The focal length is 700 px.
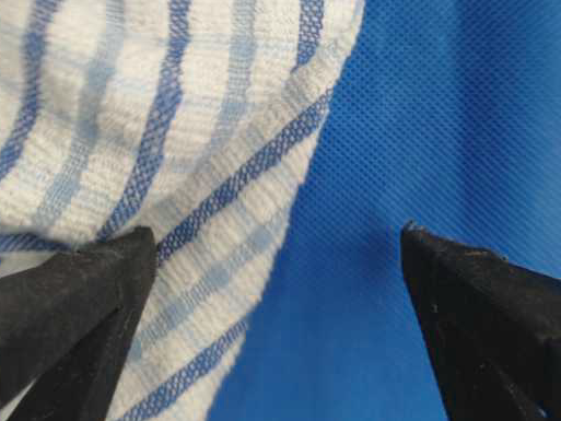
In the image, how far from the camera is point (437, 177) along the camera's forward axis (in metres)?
0.172

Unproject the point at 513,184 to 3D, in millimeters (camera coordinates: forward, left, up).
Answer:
(173, -58, 6)

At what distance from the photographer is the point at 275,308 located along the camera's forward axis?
17.4 cm

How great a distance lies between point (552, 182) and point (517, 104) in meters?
0.021

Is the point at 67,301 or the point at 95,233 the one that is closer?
the point at 67,301

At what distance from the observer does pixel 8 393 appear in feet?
0.312

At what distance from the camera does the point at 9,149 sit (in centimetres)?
13.9

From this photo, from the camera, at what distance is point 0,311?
4.12 inches

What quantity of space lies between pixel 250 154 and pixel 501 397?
7.5cm

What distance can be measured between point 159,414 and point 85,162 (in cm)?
6.7

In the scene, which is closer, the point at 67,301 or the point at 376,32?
the point at 67,301

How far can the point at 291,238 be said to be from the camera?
0.171 m

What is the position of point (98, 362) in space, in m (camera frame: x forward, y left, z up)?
(0.134, 0.035, -0.030)

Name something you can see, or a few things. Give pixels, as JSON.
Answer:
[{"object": "towel", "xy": [129, 127]}]

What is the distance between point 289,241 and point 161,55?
0.056m

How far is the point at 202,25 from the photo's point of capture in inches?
5.62

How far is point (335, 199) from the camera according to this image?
0.561 feet
